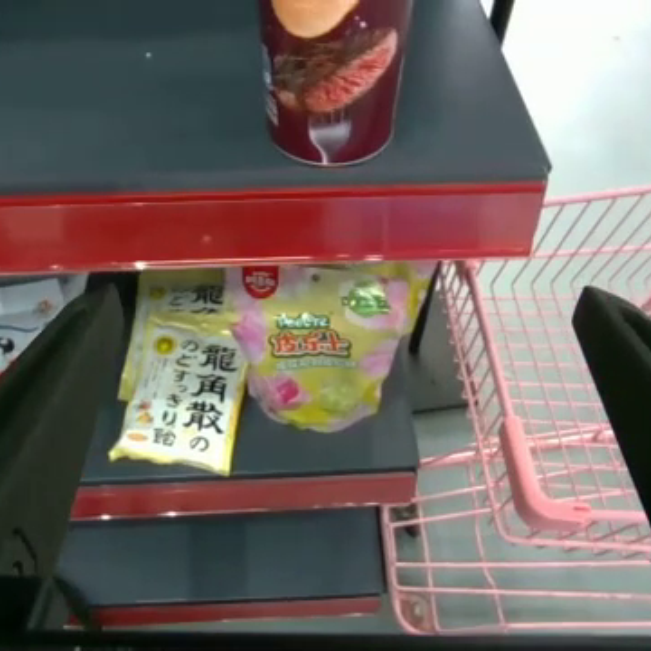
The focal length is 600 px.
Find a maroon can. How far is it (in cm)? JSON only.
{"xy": [331, 38], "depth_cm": 23.8}
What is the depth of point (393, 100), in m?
0.278
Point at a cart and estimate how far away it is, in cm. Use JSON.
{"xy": [532, 570], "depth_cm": 105.6}
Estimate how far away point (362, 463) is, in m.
0.650
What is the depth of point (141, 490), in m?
0.648
